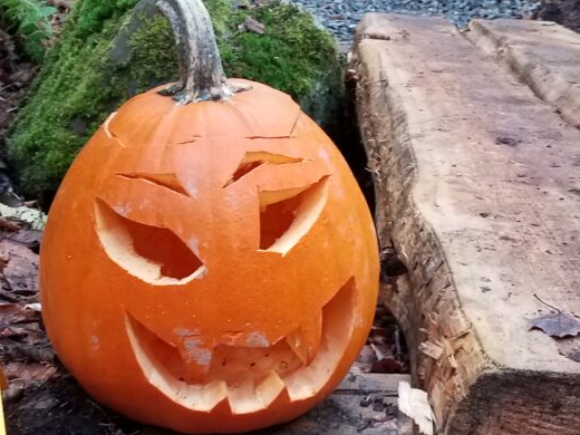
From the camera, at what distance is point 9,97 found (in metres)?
4.95

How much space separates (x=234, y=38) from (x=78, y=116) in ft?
2.75

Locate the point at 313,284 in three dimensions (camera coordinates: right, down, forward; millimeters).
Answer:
(50, 139, 1684)

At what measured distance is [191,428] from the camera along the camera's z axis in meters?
1.75

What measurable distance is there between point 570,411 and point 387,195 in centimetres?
151

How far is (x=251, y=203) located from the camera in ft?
5.37

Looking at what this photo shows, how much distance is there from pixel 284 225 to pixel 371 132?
1942mm

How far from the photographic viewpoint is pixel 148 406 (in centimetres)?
172

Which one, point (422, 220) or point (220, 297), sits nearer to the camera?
point (220, 297)

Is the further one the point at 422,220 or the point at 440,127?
the point at 440,127

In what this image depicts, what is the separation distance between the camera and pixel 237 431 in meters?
1.77

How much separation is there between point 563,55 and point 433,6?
5.05 meters

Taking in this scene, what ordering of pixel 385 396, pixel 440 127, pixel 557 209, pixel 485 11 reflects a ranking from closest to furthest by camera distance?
pixel 385 396 < pixel 557 209 < pixel 440 127 < pixel 485 11

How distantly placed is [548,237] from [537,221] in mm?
109

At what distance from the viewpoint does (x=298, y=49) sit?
415 centimetres

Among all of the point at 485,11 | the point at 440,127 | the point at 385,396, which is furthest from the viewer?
the point at 485,11

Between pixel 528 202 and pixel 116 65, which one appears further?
pixel 116 65

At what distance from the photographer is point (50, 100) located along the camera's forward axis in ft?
13.7

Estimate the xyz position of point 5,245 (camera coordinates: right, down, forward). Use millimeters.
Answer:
(-1037, 103, 3024)

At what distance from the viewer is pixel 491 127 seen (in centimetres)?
315

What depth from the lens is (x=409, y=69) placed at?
403 cm

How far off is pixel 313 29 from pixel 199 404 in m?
2.92

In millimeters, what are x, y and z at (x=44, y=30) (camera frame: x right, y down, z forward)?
(-1566, -1194, 5263)
